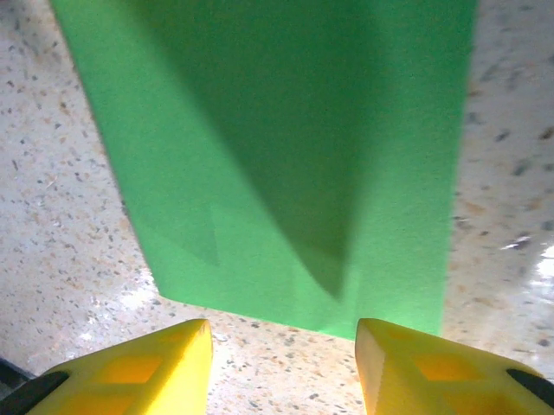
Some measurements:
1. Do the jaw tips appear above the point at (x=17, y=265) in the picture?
no
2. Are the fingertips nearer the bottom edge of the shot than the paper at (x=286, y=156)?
yes
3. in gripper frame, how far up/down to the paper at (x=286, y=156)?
4.8 centimeters up
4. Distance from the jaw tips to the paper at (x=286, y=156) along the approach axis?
1.1 centimeters
